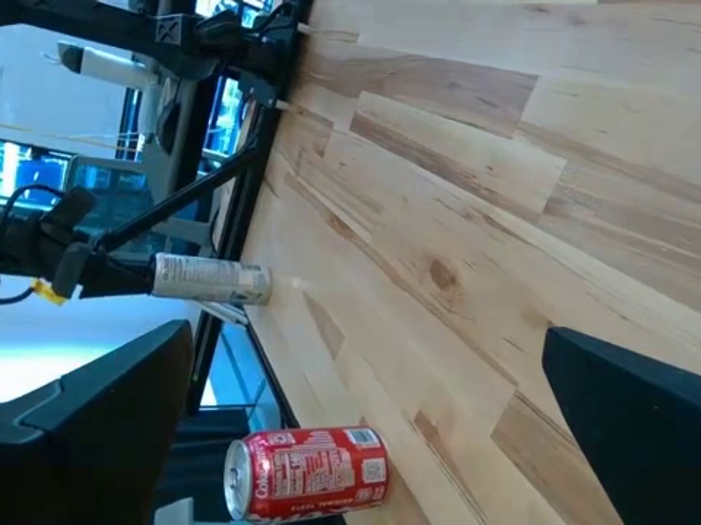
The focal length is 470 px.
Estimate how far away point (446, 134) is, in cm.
38.2
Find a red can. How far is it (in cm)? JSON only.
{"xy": [304, 474], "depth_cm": 34.7}
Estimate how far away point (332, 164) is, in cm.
55.0
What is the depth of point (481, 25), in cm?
36.2
